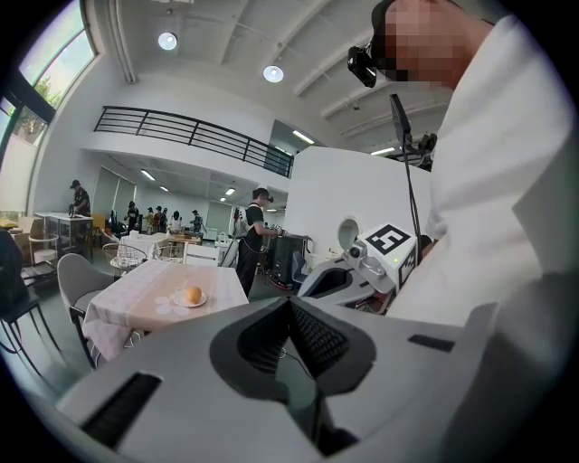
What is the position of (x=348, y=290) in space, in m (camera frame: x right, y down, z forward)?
(0.080, 0.081, 0.170)

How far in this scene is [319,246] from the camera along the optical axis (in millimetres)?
2896

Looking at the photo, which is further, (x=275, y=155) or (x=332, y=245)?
(x=275, y=155)

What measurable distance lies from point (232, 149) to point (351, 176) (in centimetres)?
315.2

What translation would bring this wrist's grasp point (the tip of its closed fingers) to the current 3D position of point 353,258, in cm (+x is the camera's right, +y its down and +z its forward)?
(9.4, -1.0, 9.8)

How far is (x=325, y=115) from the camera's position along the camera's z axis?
442.9 centimetres

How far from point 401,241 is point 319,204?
3016 millimetres

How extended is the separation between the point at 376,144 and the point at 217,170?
6957mm

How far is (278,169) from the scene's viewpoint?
4.15 m

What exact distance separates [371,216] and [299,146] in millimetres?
5202

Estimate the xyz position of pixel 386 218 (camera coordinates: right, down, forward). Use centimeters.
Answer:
(152.8, -20.7, 190.4)

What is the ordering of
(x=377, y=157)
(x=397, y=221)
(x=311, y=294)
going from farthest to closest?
1. (x=377, y=157)
2. (x=397, y=221)
3. (x=311, y=294)

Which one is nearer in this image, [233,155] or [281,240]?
[281,240]

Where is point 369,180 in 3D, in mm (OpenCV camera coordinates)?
(1425, -920, 2178)

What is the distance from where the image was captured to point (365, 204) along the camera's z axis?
222.1cm

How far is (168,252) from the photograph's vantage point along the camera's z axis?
7.051 ft

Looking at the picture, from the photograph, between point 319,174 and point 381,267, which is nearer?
point 381,267

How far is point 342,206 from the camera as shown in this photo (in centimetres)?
259.3

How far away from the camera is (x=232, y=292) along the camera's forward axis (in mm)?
700

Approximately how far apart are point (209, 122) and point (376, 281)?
4610mm

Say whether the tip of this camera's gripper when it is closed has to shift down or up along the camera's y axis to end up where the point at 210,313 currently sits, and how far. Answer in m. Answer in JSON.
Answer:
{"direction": "down", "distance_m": 0.286}

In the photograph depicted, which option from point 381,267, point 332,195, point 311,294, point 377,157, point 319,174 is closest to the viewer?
point 381,267

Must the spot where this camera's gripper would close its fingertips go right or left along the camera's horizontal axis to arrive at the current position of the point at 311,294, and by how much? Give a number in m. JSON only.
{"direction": "right", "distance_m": 0.026}

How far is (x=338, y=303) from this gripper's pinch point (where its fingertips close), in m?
0.08

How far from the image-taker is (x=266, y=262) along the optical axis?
2.92 meters

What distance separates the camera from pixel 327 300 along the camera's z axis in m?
0.16

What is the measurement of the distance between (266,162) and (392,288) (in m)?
4.38
